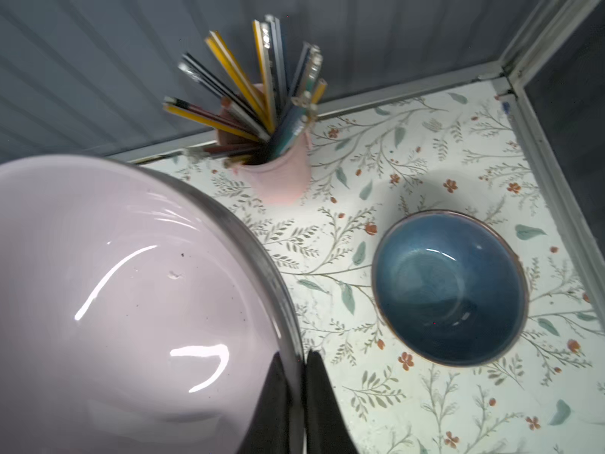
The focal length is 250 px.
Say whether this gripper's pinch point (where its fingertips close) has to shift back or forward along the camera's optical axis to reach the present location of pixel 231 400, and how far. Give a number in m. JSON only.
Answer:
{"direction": "forward", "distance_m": 0.029}

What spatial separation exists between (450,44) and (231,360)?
44.8 cm

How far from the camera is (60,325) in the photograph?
4.46 inches

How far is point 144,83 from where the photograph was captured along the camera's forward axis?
33.1cm

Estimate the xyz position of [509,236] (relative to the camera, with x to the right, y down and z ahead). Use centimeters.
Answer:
(25.3, 1.0, 31.7)

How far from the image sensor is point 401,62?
36.8 cm

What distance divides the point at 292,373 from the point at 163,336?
0.09m

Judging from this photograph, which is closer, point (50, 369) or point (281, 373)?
point (281, 373)

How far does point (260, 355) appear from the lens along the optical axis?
4.71 inches

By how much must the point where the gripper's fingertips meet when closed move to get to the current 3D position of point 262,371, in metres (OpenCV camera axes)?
(-0.016, 0.014, 0.023)

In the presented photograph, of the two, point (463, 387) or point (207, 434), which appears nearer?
point (207, 434)

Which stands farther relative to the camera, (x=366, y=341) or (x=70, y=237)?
(x=366, y=341)

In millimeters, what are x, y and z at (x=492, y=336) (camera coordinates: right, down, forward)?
(184, 99, 252)

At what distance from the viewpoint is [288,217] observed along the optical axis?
358mm

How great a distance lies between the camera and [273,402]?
0.07 m

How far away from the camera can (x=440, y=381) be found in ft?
0.96

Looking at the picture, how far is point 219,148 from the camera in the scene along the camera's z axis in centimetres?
24.5

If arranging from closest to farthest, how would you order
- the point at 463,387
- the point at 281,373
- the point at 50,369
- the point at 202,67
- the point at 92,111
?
the point at 281,373 < the point at 50,369 < the point at 202,67 < the point at 463,387 < the point at 92,111

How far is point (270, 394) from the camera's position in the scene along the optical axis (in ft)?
0.24

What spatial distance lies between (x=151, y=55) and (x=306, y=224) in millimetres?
271

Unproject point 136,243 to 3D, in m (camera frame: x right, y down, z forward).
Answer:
(-0.074, 0.007, 0.112)

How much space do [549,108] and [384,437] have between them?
0.47 metres

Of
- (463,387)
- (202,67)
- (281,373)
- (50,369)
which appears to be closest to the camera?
(281,373)

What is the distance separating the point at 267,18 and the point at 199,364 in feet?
0.85

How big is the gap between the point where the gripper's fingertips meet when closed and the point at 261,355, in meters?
0.03

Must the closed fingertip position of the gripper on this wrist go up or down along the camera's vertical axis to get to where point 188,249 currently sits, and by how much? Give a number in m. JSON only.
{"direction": "up", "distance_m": 0.039}

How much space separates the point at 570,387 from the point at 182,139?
59.0cm
